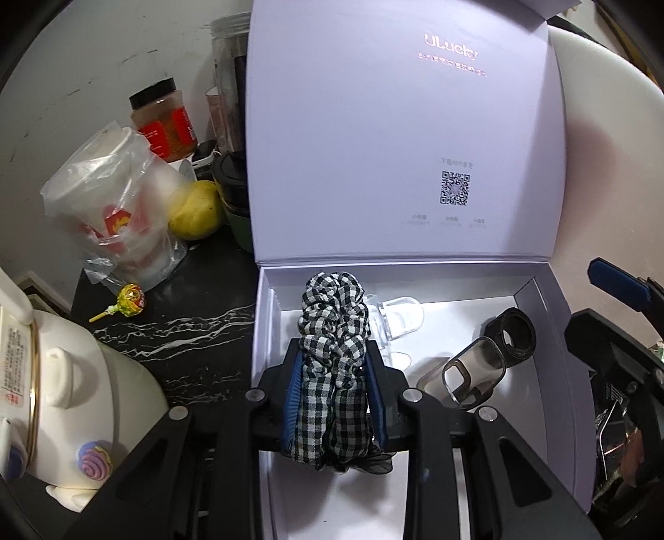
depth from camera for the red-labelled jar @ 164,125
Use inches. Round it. It's 8 inches away.
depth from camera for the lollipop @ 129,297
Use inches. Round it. It's 6 inches away.
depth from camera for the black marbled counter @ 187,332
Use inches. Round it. It's 7 inches away.
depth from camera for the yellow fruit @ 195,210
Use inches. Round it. It's 7 inches away.
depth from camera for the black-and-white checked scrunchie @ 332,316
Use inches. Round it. It's 4 inches away.
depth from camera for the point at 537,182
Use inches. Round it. It's 5 inches away.
